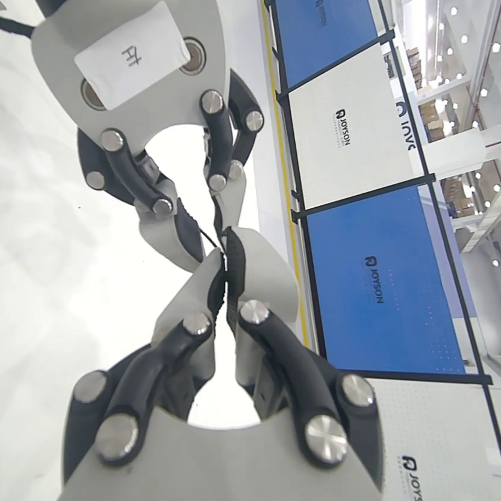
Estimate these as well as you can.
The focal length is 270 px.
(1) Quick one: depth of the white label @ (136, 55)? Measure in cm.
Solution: 10.1 cm
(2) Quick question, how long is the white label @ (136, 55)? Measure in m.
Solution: 0.038 m
